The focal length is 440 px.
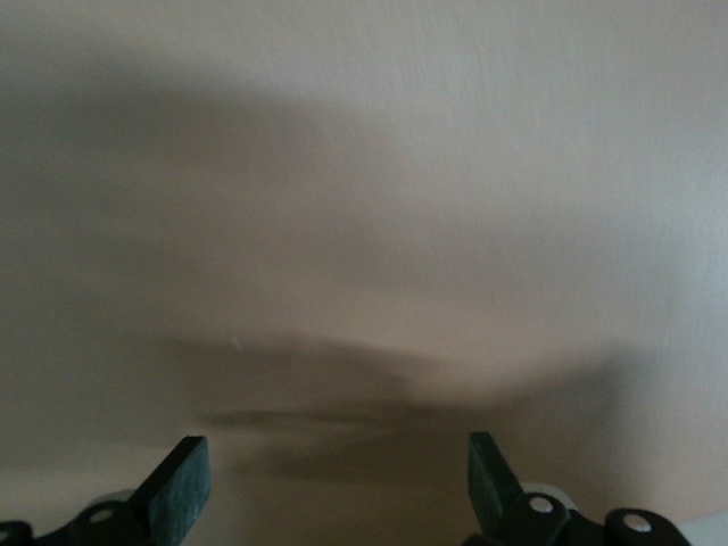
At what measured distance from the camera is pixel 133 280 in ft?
0.45

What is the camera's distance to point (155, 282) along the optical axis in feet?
0.46

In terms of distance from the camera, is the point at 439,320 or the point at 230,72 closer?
the point at 230,72

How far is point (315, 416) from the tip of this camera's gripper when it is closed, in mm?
14

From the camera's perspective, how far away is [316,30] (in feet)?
0.40

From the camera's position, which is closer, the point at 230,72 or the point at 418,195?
the point at 230,72

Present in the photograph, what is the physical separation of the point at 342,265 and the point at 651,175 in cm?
11.3

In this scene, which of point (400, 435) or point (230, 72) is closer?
point (230, 72)

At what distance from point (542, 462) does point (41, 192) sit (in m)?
0.22

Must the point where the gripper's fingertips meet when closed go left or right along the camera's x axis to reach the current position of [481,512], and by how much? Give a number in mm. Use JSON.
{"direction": "right", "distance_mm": 44}

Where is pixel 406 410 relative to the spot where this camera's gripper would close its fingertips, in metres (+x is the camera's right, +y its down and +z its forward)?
(0.026, -0.010, 0.010)

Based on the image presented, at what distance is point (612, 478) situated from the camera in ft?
0.69

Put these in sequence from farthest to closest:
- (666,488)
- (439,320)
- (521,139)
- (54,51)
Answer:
1. (666,488)
2. (439,320)
3. (521,139)
4. (54,51)

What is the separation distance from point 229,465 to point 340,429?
0.04 metres

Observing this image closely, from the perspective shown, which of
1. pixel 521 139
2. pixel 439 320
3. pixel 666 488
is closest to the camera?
pixel 521 139

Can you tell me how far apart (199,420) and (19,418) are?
0.06 metres

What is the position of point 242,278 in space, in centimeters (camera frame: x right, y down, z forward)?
(-4.0, 0.0, 14.3)

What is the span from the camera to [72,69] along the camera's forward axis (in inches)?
4.50

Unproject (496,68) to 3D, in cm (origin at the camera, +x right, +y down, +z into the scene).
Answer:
(3.9, -6.3, 13.2)

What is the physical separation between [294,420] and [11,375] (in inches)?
3.70

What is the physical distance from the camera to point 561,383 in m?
0.18

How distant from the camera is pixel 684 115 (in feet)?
0.48

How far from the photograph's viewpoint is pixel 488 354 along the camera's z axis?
0.560 feet

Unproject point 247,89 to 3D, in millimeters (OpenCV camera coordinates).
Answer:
(-34, -53, 123)

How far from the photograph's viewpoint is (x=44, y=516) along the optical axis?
16.5 centimetres

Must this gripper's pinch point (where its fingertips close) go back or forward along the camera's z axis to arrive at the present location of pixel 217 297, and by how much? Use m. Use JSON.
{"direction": "back", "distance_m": 0.020}

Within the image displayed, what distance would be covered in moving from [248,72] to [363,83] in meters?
0.03
